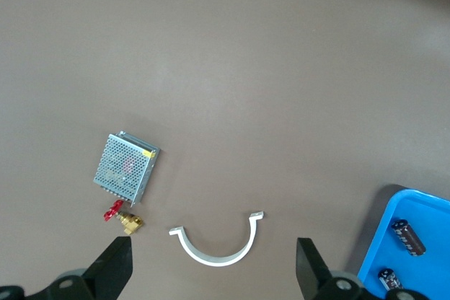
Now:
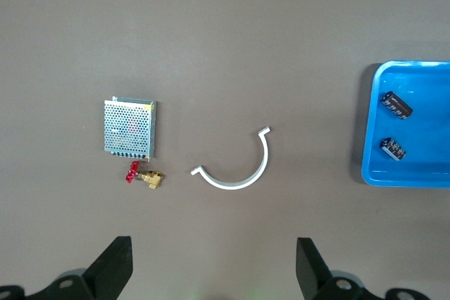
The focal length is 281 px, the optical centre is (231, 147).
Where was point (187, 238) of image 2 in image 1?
[144, 296]
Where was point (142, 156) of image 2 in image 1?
[127, 198]
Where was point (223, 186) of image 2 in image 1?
[197, 257]
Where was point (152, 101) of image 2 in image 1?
[156, 148]
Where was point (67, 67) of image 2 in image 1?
[89, 90]
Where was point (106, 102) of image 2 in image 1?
[110, 136]
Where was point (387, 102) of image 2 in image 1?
[399, 231]
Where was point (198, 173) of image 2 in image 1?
[176, 235]
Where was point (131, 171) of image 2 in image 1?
[111, 210]
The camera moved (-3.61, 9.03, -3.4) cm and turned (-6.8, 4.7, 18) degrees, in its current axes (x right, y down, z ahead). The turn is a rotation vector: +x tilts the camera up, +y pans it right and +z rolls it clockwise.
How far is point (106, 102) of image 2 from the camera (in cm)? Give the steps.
Match in image 1: (110, 136)
Lens distortion: small
Without the rotation = (110, 136) rotated by (6.8, -4.7, -18) degrees = (79, 145)
Parallax in y = 145 - 102 = 43 px
Pixels from centre = 145 - 147 = -2 px
Depth = (focal length * move down - pixels from centre * move ahead) / parallax = (281 * 9.03 - (-2) * (-3.4)) / 43 = (2537.43 - 6.8) / 43 = 2530.63 / 43 = 58.9 cm
